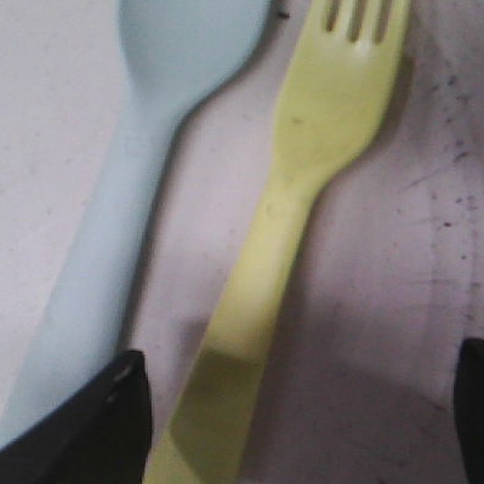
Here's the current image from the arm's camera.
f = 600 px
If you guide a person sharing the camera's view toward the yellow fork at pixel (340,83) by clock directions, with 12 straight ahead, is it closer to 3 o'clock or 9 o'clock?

3 o'clock

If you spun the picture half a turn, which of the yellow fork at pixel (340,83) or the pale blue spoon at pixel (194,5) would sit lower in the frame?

the pale blue spoon

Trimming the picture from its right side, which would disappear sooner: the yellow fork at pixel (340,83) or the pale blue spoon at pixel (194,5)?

the yellow fork

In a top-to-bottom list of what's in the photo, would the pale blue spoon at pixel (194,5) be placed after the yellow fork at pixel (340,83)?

no

